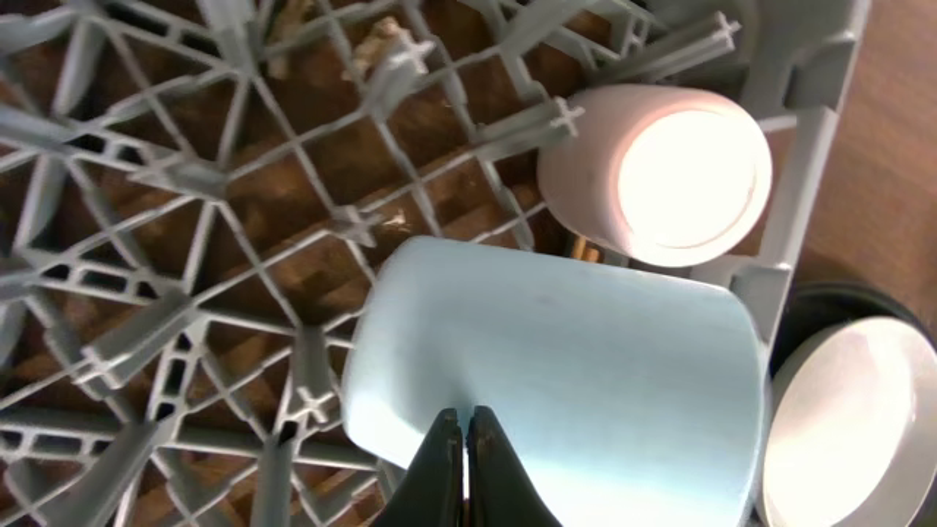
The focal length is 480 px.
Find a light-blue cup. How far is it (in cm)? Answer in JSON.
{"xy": [603, 352], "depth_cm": 10.3}
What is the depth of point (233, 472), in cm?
21.0
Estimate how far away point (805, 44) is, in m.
0.20
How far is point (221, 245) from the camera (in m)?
0.20
